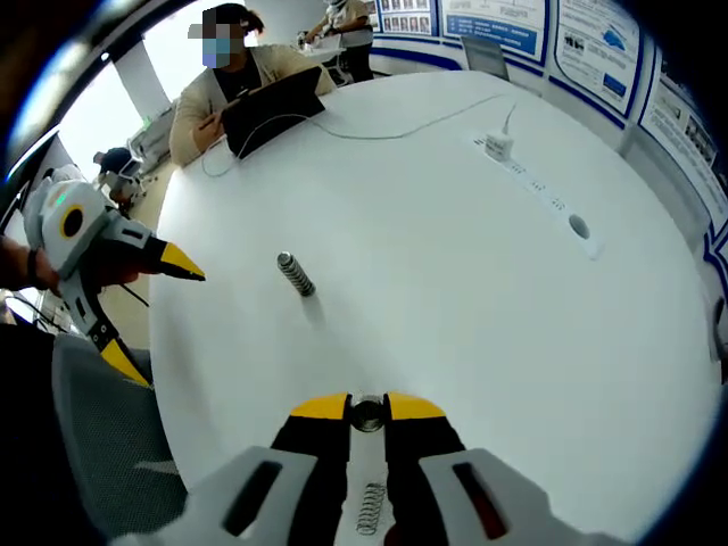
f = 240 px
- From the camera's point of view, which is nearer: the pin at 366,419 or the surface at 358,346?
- the pin at 366,419
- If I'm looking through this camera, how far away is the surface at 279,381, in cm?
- 18.8cm
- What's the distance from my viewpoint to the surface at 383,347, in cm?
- 19.4cm
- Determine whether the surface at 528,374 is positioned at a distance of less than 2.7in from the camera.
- no
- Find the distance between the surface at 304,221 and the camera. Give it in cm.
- 27.2cm
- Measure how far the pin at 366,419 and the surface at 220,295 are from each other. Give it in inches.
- 8.9in
